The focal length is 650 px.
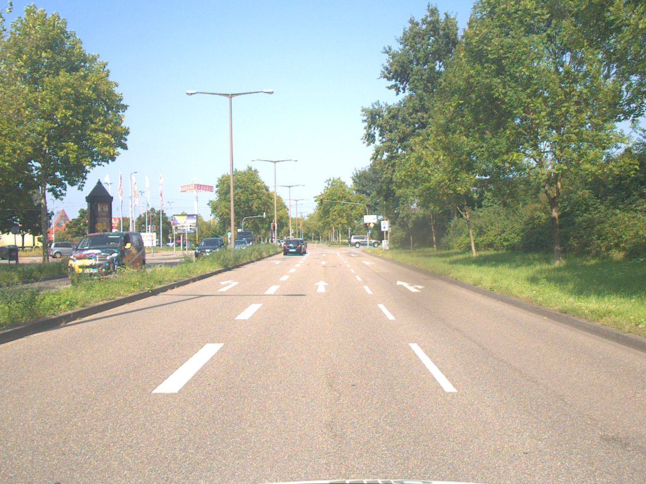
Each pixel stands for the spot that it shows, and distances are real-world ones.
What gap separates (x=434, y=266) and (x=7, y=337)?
68.9ft

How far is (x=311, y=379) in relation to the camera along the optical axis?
7184 millimetres

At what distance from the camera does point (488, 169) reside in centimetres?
2307

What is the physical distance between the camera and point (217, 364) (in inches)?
318

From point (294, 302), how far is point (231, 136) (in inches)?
1019

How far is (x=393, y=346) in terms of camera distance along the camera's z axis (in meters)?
9.44

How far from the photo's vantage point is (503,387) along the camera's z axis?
6.72 metres

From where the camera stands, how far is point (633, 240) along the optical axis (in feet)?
78.7

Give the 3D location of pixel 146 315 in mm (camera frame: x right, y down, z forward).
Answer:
(-3540, 1398, 13231)

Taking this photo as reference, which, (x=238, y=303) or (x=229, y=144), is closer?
(x=238, y=303)

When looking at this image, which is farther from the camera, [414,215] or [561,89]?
[414,215]

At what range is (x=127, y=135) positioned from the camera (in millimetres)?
35448

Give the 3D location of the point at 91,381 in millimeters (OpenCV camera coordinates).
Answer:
(-2469, 1424, 7059)

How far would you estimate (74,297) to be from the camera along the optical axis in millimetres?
13178

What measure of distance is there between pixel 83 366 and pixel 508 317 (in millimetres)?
8116

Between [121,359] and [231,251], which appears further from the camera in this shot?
[231,251]

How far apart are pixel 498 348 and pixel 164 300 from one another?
31.8ft

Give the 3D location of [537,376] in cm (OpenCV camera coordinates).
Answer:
(241, 143, 723)

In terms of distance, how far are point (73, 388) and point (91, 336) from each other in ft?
12.0

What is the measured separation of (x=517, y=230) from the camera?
122ft

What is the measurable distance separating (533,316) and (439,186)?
2451 cm

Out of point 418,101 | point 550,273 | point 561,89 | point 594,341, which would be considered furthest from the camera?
point 418,101

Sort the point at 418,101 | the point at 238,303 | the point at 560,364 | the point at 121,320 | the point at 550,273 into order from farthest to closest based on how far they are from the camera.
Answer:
1. the point at 418,101
2. the point at 550,273
3. the point at 238,303
4. the point at 121,320
5. the point at 560,364
